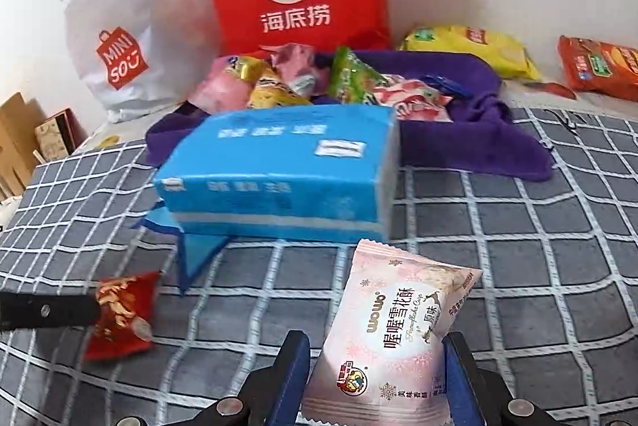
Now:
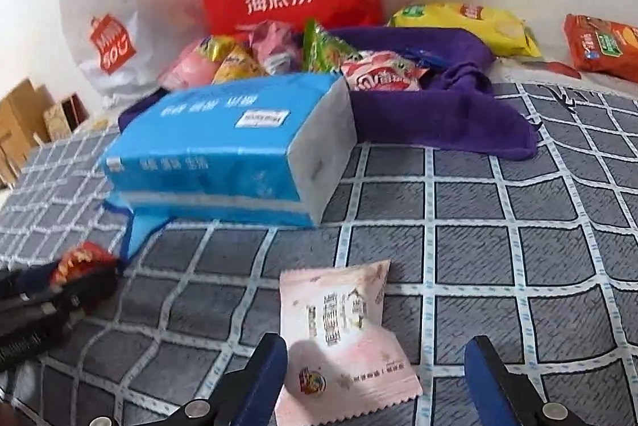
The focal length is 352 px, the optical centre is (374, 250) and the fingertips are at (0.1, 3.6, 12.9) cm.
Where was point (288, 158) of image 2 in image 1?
[375, 186]
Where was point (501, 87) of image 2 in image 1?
[512, 112]
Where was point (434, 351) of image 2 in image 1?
[503, 339]
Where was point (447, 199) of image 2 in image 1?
[489, 217]
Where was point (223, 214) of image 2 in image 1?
[289, 233]
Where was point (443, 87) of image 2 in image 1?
[473, 117]
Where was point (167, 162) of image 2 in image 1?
[242, 185]
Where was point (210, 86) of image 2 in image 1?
[256, 109]
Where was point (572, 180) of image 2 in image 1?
[585, 198]
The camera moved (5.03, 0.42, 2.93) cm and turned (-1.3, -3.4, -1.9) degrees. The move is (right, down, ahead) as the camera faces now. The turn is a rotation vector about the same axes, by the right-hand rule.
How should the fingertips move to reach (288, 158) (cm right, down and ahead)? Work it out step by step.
Same point in image 1: (375, 186)
Lens distortion: small
Without the rotation = (375, 186) rotated by (1.3, 3.4, 1.9) degrees = (398, 178)
Parallax in x = 398 - 288 = 110 px
Pixels from centre = 398 - 374 = 24 px
Depth = (focal length * move right - pixels from centre * move ahead) / parallax = (352 * 5.03 - 24 * 2.93) / 110 = (1770.56 - 70.32) / 110 = 1700.24 / 110 = 15.5 cm
Right of the camera ~ -4.0 cm
Down from the camera ~ -4.3 cm
Offset = (right, down, depth) - fingertips = (-4.0, -4.3, 15.5) - (0.1, 3.6, 12.9) = (-4.1, -7.9, 2.6) cm
Would the fingertips close on that exact spot? no
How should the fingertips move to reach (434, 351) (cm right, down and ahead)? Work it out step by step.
Same point in image 1: (503, 339)
Lens distortion: too large to triangulate
Estimated depth ~ 13.4 cm
Right of the camera ~ 2.4 cm
Down from the camera ~ 4.0 cm
Offset = (right, down, depth) - fingertips = (2.4, 4.0, 13.4) - (0.1, 3.6, 12.9) = (2.3, 0.4, 0.5) cm
Would the fingertips close on that exact spot? maybe
